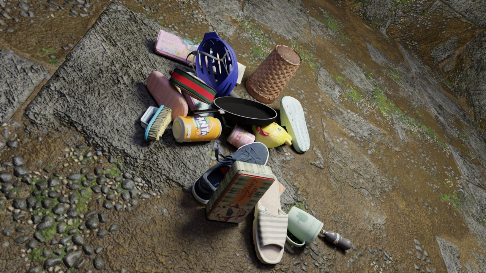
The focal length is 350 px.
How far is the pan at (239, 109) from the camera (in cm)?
117.9
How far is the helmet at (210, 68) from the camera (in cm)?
122.5
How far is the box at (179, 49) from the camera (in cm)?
135.5
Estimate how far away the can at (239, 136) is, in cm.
118.0
